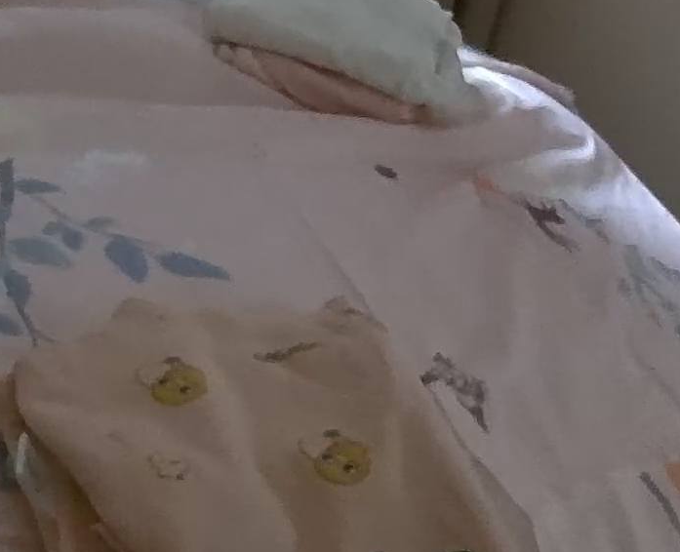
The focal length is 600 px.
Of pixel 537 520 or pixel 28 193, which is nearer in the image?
pixel 537 520

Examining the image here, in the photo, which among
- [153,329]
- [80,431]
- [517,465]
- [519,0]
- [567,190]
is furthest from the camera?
[519,0]

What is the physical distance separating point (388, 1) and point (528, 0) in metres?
1.048

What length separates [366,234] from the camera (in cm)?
42.0

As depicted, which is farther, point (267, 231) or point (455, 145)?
point (455, 145)

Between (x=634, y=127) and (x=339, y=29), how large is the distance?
37.11 inches

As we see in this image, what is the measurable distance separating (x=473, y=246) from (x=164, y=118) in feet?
0.867

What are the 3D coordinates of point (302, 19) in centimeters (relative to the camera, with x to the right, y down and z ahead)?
(-2.4, -26.3, 58.2)

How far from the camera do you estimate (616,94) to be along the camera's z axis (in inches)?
50.07

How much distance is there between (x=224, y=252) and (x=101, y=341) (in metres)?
0.127

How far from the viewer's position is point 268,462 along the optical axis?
0.204 m

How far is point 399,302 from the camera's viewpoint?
35.7 cm

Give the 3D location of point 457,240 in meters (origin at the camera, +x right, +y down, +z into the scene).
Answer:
(0.091, -0.029, 0.464)

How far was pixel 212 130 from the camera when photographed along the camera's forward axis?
1.568 ft

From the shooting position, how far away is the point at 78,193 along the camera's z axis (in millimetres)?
356

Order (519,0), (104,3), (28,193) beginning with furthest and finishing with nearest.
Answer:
(519,0) > (104,3) > (28,193)

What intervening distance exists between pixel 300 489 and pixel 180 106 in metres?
0.380

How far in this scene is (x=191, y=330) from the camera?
249 mm

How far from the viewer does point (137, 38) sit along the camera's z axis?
0.548 meters

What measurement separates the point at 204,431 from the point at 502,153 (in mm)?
571

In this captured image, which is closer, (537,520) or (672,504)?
(537,520)

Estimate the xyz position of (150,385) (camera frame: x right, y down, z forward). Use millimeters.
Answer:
(-70, 41, 214)

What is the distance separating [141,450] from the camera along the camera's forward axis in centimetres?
18.8
